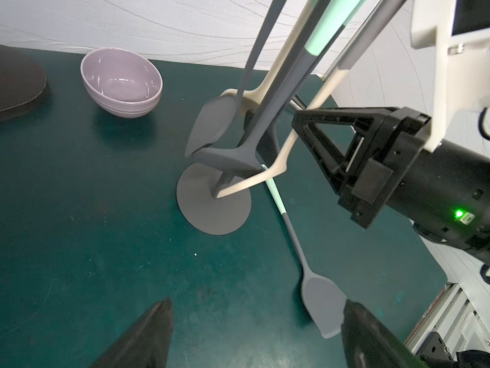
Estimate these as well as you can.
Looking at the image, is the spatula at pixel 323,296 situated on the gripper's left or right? right
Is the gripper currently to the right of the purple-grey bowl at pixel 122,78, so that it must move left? Yes
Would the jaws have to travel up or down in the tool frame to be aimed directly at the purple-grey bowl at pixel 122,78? up
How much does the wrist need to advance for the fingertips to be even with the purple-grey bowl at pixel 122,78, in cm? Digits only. 37.0
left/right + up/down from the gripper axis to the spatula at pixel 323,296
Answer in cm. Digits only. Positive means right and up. 11.7, -24.5
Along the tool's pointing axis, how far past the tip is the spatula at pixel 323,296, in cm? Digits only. 20.7
